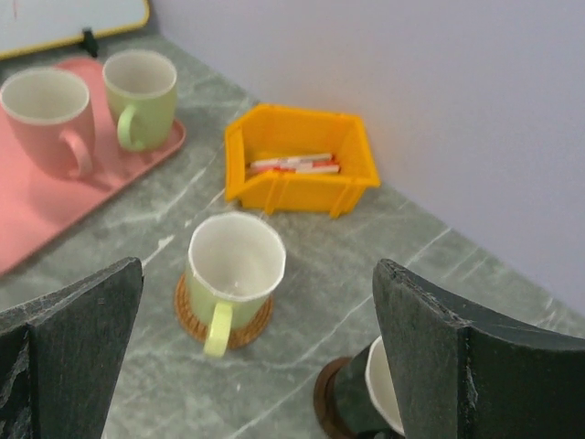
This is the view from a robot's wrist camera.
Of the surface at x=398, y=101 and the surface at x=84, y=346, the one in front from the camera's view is the surface at x=84, y=346.
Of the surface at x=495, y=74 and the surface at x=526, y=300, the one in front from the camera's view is the surface at x=495, y=74.
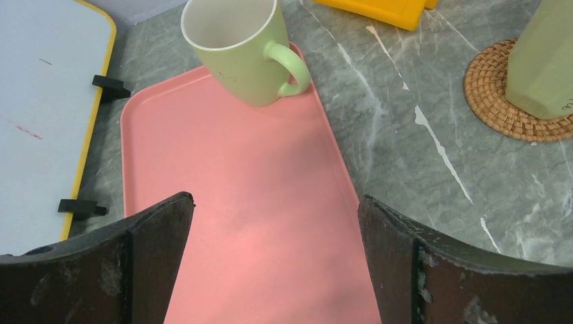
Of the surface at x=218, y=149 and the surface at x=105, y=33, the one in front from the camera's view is the surface at x=218, y=149.
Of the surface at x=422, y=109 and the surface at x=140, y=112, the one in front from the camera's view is the surface at x=422, y=109.
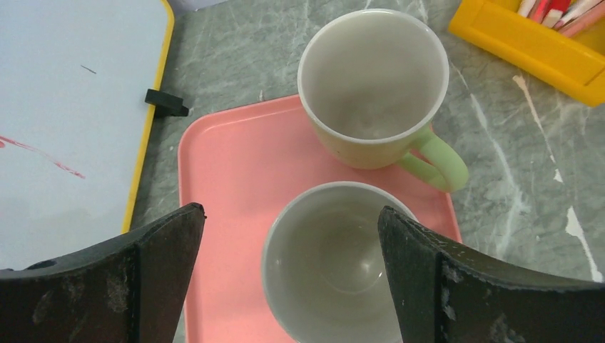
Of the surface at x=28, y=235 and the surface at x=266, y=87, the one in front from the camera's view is the surface at x=28, y=235.
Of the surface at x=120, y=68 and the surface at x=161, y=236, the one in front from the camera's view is the surface at x=161, y=236.
